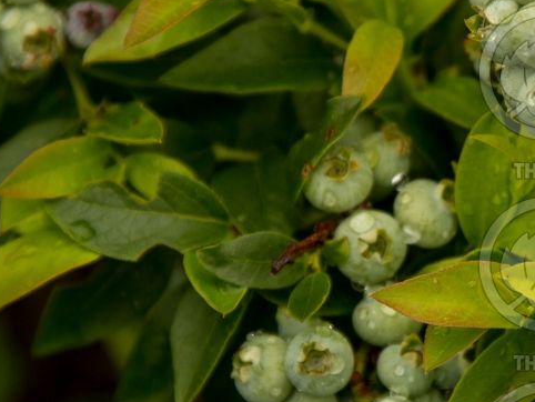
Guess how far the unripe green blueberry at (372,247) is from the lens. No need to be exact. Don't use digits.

twenty-nine centimetres

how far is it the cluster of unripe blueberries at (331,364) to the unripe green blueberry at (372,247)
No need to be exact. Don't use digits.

two centimetres

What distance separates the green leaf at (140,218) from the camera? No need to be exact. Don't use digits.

thirty centimetres

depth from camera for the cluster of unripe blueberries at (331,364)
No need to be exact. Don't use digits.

twenty-nine centimetres

